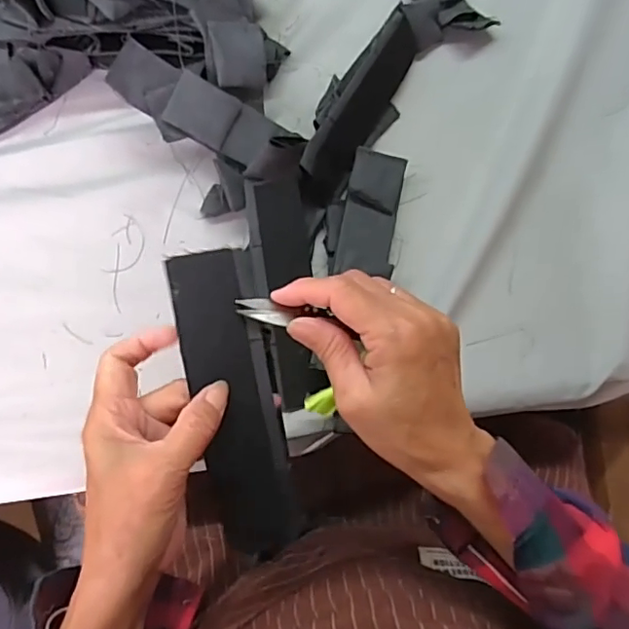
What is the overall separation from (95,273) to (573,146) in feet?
1.44

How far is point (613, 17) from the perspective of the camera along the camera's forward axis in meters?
0.54

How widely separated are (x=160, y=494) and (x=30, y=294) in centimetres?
26.9

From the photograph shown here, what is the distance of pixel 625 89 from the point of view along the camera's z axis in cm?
51.8

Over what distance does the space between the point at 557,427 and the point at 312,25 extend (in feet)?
1.60

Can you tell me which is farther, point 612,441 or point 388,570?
point 612,441

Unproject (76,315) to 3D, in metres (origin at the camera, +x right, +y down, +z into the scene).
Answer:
(-0.197, 0.001, 0.450)

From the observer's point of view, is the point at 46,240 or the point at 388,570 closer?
the point at 388,570

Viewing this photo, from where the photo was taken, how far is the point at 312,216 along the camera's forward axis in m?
0.47

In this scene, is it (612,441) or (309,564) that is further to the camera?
(612,441)

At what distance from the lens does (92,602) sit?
0.26 meters

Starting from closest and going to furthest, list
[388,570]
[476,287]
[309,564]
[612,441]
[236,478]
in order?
[236,478], [388,570], [309,564], [476,287], [612,441]

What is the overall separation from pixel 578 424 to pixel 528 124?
342mm

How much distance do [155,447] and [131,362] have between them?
0.06 m

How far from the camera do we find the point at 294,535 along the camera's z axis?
0.51m

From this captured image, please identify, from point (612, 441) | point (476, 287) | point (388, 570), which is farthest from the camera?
point (612, 441)

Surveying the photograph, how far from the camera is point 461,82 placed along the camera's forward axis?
52.4 centimetres

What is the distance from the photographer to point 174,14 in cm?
44.9

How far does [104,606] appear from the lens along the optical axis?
10.38 inches

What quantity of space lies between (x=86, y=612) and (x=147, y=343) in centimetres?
13.8

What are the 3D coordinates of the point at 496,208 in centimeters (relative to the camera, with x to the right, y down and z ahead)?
(16.0, -9.3, 48.1)

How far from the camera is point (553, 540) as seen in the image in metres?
0.28

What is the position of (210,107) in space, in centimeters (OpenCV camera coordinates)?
(-8.5, -17.0, 44.8)
